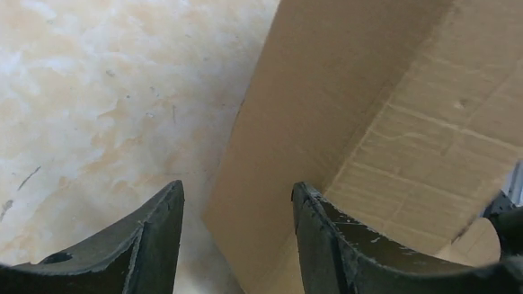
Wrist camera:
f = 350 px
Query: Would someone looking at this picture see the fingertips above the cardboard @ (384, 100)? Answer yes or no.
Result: no
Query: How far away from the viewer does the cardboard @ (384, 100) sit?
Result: around 127 mm
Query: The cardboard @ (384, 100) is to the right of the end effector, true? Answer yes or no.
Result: yes
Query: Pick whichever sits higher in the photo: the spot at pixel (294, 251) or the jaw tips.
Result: the jaw tips
